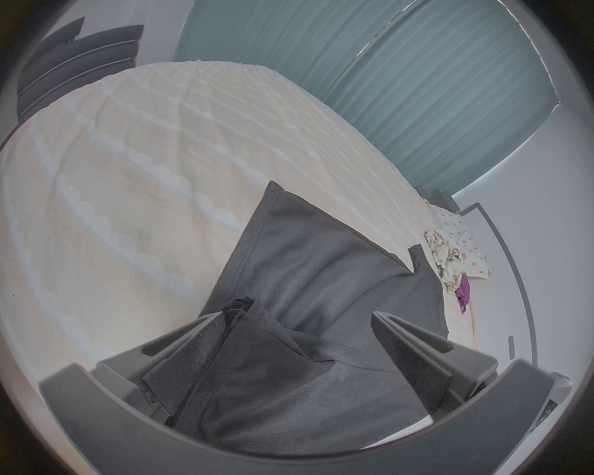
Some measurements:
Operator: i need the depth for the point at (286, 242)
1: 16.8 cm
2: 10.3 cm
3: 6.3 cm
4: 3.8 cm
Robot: 1
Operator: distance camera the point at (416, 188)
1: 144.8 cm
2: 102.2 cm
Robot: 1
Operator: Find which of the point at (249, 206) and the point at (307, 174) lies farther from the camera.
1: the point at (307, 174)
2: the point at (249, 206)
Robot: 1
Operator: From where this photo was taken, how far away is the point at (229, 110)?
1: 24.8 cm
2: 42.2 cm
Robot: 1
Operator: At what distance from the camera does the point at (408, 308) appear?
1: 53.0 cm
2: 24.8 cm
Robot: 2
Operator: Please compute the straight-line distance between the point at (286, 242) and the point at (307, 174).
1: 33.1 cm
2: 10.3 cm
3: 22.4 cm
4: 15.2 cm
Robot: 4
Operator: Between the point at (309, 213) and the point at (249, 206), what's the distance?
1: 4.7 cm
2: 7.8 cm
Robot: 2
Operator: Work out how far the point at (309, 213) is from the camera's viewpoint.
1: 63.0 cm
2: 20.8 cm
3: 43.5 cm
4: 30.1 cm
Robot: 2
